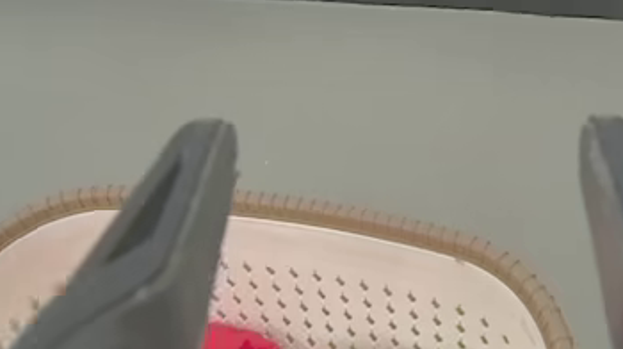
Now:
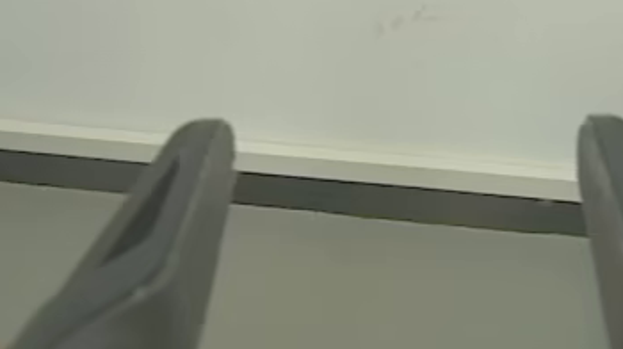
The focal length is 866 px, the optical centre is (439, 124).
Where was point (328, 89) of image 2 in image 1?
out of view
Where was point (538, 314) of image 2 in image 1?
out of view
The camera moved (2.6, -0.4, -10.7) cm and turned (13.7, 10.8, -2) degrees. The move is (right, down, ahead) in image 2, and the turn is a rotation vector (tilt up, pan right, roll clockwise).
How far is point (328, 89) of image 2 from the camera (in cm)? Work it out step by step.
In image 1: out of view, so can't triangulate
Depth by eye ≈ 71.8 cm
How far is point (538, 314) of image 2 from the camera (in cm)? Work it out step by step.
In image 1: out of view, so can't triangulate
Depth by eye ≈ 70.5 cm
